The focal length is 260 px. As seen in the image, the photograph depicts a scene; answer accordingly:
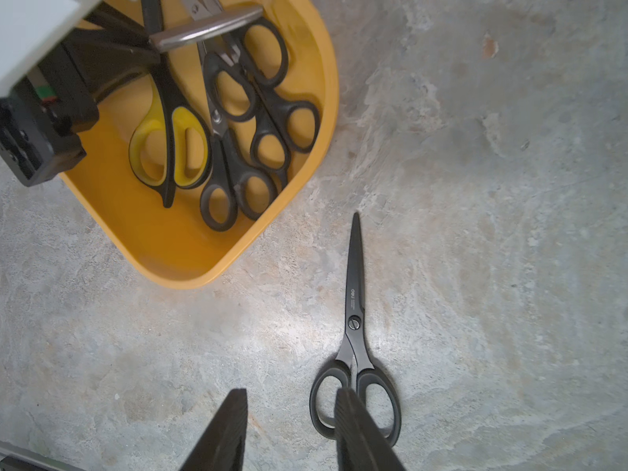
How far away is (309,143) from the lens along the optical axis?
0.621 feet

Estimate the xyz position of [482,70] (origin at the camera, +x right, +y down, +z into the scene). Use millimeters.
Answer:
(95, -87, 165)

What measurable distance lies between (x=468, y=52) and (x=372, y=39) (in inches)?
2.16

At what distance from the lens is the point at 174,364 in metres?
0.26

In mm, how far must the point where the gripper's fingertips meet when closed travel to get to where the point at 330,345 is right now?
129

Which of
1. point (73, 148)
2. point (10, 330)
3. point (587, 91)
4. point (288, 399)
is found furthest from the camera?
point (10, 330)

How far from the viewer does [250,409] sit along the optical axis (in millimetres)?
246

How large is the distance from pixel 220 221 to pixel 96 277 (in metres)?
0.18

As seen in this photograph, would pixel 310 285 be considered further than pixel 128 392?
No

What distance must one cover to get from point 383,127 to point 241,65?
10.5cm

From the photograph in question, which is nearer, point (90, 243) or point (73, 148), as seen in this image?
point (73, 148)

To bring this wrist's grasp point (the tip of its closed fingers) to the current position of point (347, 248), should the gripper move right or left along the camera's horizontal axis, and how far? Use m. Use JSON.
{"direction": "right", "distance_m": 0.031}

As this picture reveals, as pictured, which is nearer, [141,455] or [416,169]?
[416,169]

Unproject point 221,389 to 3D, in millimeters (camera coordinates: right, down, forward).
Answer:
(-93, 143, 250)

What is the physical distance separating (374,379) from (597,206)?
0.551 ft

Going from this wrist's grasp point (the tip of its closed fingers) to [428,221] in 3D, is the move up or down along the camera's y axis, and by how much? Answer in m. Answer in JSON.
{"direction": "up", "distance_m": 0.063}

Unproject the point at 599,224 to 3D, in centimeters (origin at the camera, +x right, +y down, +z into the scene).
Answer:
(16.0, -0.5, 16.6)

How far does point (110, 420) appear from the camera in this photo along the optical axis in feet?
0.99

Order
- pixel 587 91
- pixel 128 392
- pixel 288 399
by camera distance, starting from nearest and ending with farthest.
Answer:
pixel 587 91 < pixel 288 399 < pixel 128 392

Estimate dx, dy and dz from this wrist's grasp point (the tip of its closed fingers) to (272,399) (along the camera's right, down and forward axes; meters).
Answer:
(-0.032, 0.088, 0.146)

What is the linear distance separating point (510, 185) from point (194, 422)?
34.1 centimetres

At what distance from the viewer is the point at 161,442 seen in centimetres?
28.5

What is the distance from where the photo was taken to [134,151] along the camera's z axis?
0.21m

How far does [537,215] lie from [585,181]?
26 millimetres

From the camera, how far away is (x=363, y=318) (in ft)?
0.66

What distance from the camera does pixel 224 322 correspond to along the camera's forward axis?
0.23 metres

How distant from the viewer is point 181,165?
0.20 metres
